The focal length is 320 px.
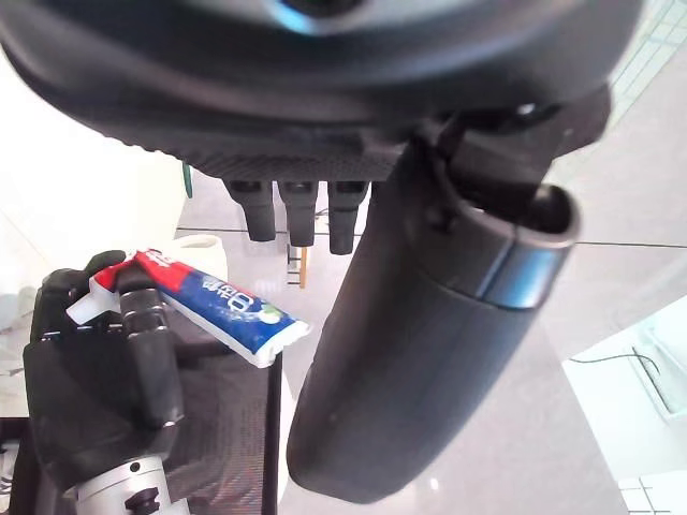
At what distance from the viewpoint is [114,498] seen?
0.172 m

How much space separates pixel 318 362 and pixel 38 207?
16.08 inches

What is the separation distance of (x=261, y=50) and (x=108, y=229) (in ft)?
1.500

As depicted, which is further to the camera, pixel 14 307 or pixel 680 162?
pixel 680 162

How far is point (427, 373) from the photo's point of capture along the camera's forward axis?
0.068 meters

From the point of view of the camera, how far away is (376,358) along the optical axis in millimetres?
71

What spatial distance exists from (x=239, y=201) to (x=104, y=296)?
143mm

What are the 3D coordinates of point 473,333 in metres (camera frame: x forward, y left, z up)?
(0.061, -0.025, -0.012)

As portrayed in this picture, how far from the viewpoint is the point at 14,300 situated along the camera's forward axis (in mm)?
257

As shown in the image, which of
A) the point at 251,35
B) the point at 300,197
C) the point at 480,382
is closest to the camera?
the point at 251,35

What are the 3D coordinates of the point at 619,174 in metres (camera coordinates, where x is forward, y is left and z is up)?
(0.814, -0.699, 0.241)

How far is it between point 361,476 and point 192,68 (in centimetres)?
10.4

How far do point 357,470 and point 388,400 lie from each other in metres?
0.032

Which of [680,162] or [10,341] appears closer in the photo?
[10,341]

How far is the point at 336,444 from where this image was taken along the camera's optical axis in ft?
0.298

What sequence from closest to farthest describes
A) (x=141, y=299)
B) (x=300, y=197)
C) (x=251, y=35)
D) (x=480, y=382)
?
(x=251, y=35) < (x=480, y=382) < (x=300, y=197) < (x=141, y=299)

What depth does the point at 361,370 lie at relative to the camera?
2.98 inches

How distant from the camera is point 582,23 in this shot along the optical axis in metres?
0.037

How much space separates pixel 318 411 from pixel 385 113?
7.9 cm

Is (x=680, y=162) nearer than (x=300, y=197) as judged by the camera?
No

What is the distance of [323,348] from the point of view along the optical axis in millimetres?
90

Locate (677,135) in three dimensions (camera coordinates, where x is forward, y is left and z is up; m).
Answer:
(0.746, -0.788, 0.315)

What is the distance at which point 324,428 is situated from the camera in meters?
0.091
